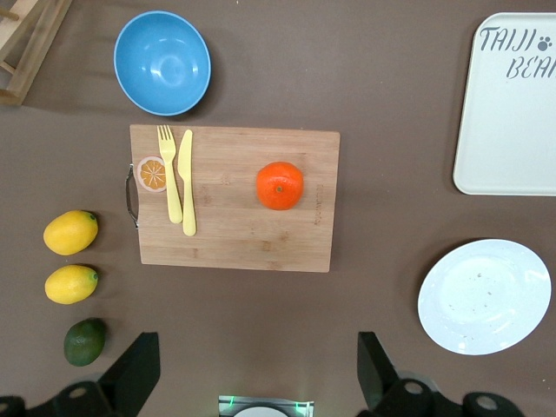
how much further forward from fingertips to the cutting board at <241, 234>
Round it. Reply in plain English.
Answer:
The fingertips would come level with the cutting board at <241, 234> after a forward move of 40 cm.
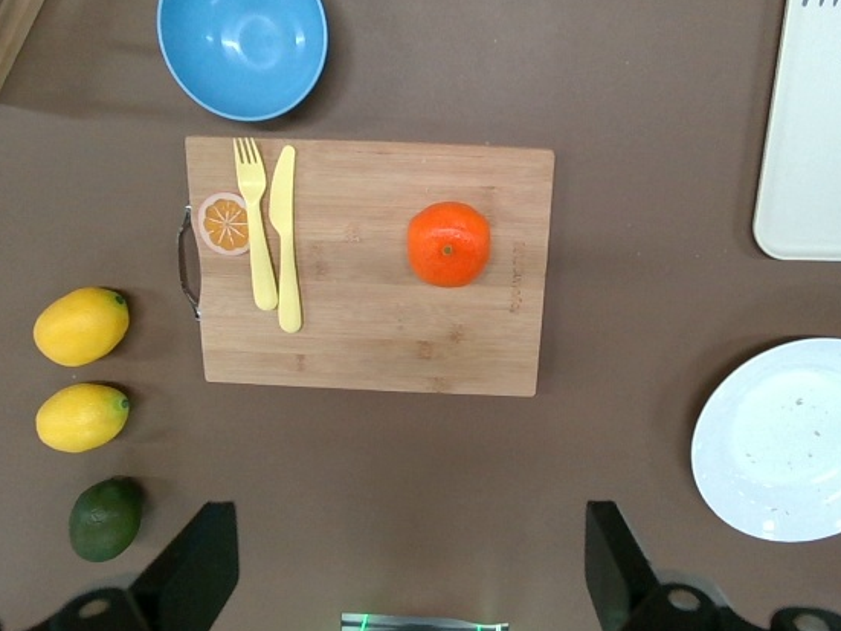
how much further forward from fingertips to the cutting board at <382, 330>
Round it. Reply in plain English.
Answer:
The fingertips would come level with the cutting board at <382, 330> after a forward move of 40 cm.
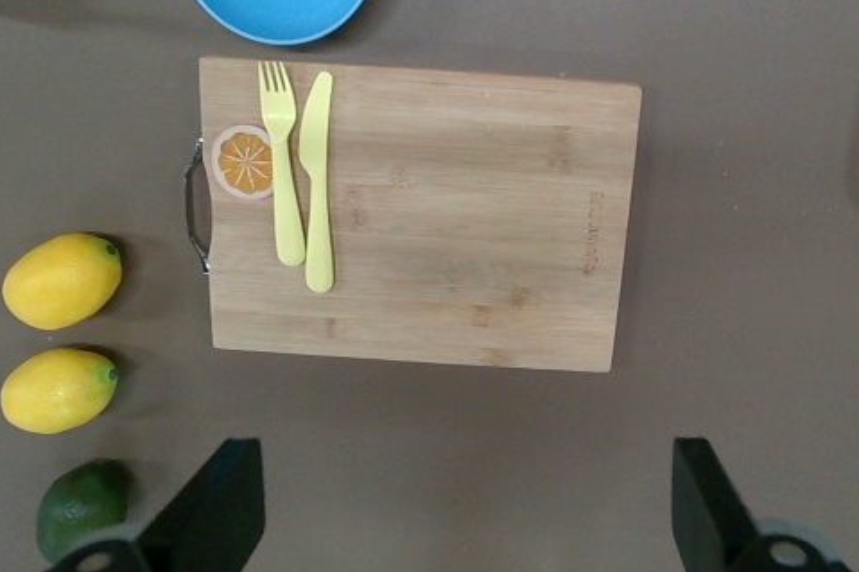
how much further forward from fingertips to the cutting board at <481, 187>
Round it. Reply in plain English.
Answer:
The fingertips would come level with the cutting board at <481, 187> after a forward move of 37 cm.
